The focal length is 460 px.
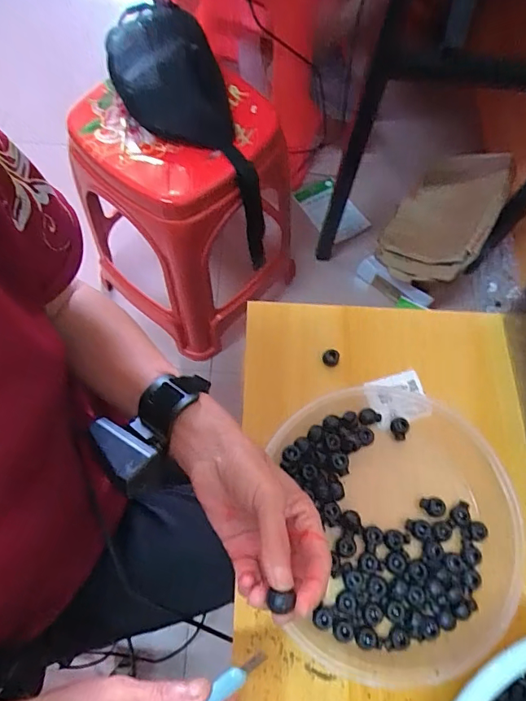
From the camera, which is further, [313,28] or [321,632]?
[313,28]

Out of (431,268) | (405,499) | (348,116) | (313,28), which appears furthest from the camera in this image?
(348,116)

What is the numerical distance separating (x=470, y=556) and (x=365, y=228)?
0.895 meters

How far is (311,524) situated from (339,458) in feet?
0.360

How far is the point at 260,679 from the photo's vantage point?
0.372 metres

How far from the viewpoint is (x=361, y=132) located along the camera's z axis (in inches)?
40.66

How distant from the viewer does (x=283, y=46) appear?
793 millimetres

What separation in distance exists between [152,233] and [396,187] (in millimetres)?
728

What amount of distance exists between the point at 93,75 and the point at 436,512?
0.694 metres

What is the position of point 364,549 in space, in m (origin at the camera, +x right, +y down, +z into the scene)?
(0.088, 0.173, 0.402)

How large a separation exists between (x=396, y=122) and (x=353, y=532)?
1.024 meters

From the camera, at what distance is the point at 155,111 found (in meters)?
0.613

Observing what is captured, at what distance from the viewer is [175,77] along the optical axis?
597 mm

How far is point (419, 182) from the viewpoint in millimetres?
1086

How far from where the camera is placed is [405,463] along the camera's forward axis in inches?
17.03

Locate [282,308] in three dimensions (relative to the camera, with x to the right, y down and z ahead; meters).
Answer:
(0.020, -0.043, 0.473)

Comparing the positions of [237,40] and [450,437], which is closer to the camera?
[450,437]

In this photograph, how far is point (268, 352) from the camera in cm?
46.7

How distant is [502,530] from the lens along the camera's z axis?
0.409 meters

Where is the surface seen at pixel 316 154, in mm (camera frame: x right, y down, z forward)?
(126, -461, 1088)

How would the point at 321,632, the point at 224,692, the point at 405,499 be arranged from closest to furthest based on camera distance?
the point at 224,692 → the point at 321,632 → the point at 405,499

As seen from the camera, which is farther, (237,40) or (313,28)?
(237,40)

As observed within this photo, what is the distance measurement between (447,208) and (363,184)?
0.945ft
